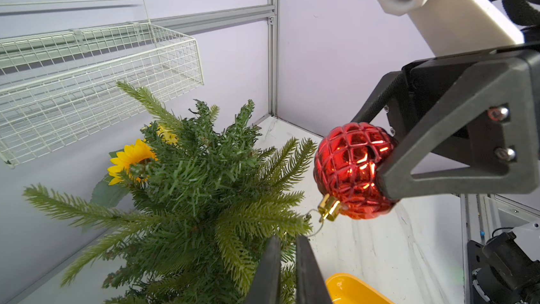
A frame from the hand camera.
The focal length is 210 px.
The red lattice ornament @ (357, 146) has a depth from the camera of 12.5 cm.
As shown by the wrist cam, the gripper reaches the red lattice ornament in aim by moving up.
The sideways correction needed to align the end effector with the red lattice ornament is 3.8 cm to the right.
